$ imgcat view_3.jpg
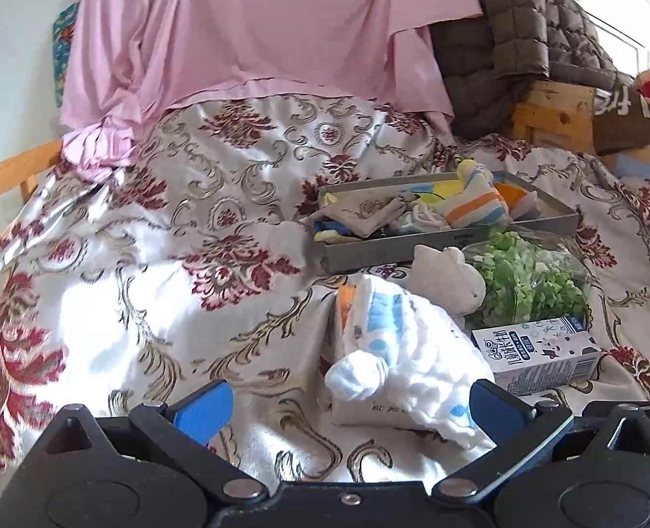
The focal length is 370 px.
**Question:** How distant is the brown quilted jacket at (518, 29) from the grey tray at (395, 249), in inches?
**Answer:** 27.1 inches

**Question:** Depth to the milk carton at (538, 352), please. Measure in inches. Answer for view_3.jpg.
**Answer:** 10.2 inches

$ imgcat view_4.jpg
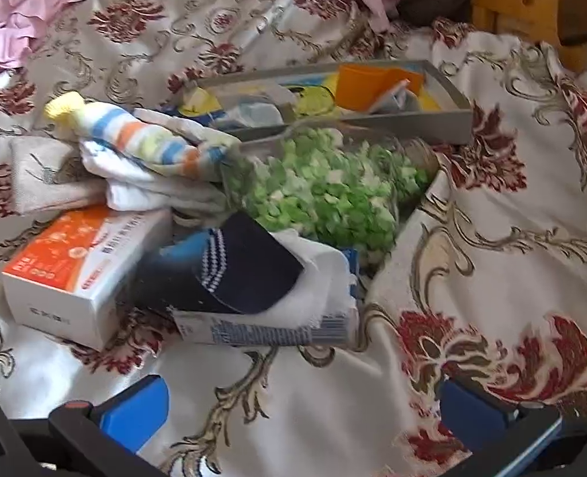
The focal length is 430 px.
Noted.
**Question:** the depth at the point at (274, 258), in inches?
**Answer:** 9.4 inches

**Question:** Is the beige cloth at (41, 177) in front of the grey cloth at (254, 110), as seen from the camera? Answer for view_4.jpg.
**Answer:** Yes

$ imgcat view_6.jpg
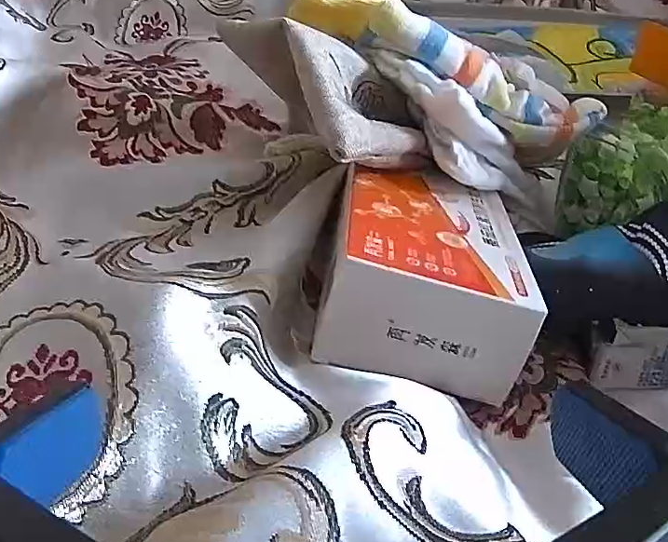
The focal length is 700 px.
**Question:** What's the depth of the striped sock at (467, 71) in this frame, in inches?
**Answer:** 12.4 inches

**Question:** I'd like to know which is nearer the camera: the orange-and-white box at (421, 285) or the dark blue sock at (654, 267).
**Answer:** The orange-and-white box

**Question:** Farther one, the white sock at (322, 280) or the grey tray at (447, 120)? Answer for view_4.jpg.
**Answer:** The grey tray

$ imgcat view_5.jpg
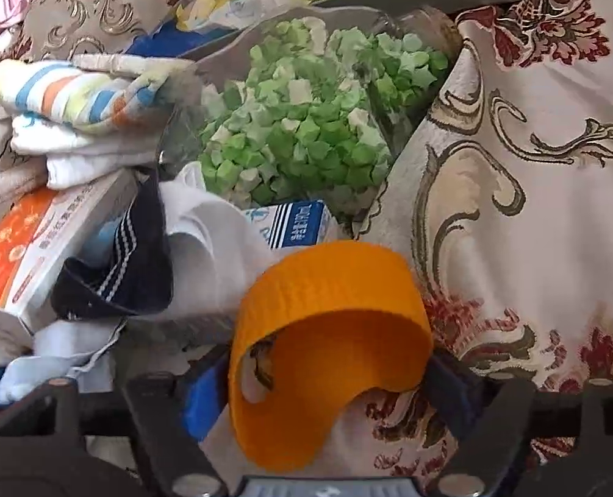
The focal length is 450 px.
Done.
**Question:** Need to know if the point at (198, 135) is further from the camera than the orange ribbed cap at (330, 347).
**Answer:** Yes

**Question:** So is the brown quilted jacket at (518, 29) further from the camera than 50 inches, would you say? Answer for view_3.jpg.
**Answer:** No

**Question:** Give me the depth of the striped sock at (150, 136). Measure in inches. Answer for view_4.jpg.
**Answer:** 12.1 inches

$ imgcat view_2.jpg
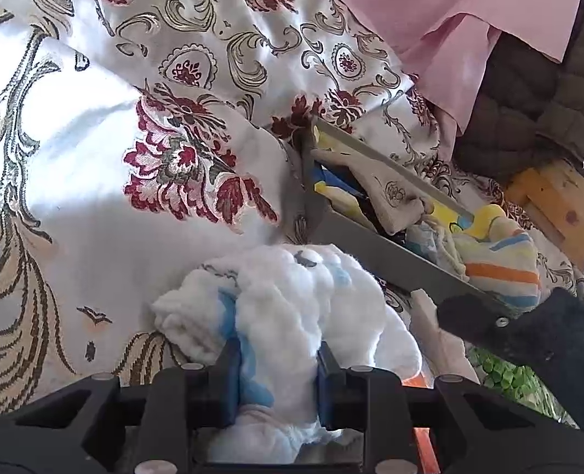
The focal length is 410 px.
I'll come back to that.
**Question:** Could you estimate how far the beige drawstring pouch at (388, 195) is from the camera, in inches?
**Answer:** 13.4 inches

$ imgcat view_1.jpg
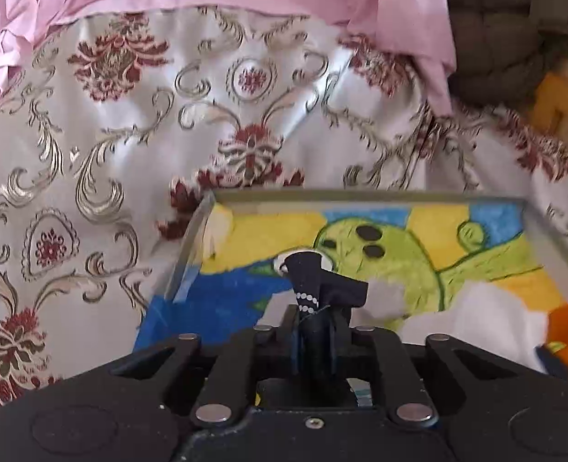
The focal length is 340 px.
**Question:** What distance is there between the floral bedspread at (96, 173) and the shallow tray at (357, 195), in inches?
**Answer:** 10.7 inches

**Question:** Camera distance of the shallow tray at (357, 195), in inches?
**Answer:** 13.5 inches

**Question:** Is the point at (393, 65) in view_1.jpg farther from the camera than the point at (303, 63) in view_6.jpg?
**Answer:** Yes

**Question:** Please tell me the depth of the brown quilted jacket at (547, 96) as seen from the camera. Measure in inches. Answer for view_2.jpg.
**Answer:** 29.7 inches

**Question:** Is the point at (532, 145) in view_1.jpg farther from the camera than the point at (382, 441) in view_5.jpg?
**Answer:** Yes

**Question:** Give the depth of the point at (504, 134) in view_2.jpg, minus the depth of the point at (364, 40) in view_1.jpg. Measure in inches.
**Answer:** 12.8 inches

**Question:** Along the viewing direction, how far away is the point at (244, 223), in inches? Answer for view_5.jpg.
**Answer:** 6.2 inches

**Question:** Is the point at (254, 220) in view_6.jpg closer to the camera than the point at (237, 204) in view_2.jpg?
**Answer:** No

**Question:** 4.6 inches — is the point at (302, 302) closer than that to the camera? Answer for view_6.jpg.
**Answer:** No

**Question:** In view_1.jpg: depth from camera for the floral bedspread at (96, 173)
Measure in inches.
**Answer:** 12.3 inches

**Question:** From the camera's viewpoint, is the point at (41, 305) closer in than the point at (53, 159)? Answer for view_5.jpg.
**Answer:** Yes

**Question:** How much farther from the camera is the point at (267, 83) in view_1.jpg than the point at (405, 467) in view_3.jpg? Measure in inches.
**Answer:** 7.9 inches

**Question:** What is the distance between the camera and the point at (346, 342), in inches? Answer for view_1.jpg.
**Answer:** 3.9 inches

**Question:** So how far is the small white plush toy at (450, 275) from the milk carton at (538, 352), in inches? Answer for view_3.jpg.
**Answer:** 4.4 inches

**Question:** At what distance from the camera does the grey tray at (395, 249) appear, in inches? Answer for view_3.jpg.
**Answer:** 17.3 inches

